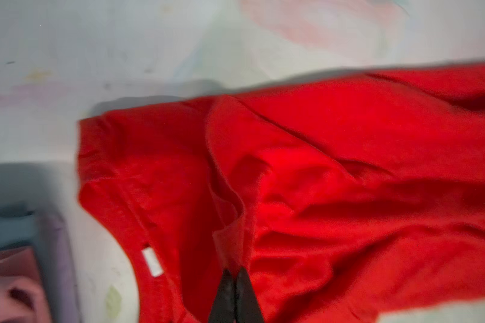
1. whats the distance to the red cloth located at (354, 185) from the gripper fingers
approx. 16.0 cm
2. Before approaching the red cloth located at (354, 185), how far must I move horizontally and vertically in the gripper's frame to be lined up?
11.8 cm to the right, 3.4 cm down
